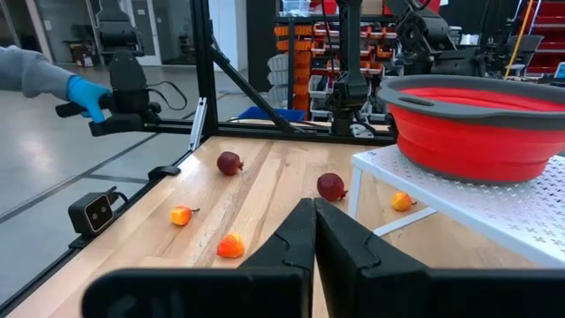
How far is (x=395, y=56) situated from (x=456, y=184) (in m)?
2.230

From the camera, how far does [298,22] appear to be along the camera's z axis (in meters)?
2.668

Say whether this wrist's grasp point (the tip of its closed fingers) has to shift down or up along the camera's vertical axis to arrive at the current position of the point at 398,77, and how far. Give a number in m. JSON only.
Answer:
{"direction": "up", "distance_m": 0.126}

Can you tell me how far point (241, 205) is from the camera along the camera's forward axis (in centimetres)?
49.0

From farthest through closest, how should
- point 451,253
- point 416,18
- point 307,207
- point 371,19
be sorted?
point 371,19 → point 416,18 → point 451,253 → point 307,207

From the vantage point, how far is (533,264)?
14.33 inches

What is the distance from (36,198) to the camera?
1.999m

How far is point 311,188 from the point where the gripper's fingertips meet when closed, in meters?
0.437

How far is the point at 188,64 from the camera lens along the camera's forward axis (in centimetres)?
548.9

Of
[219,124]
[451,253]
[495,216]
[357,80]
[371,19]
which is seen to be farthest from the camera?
[371,19]

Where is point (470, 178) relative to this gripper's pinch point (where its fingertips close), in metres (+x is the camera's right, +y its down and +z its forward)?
(0.166, -0.002, 0.159)

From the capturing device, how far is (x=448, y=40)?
1.643ft

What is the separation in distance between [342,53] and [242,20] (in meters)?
4.776

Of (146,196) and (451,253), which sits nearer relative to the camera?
(451,253)

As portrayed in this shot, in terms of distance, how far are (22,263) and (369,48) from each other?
8.648 feet

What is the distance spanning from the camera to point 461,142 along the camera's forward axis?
245 mm

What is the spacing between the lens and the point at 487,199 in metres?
0.252

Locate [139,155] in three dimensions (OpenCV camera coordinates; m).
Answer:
(-1.396, -0.065, 2.738)

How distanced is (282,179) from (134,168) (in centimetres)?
230.3

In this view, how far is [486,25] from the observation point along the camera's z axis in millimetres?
3854

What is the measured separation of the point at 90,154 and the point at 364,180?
2.952 meters

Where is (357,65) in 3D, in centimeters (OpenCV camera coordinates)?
(17.7, -23.1, 68.7)

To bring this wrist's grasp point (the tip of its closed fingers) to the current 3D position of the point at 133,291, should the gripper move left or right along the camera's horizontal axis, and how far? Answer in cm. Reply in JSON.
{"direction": "left", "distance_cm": 2.9}

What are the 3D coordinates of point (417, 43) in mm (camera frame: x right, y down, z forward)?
(235, -208, 500)

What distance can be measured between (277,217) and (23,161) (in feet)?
10.291

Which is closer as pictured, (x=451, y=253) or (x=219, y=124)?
(x=451, y=253)

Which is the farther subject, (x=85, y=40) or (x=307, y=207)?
(x=85, y=40)
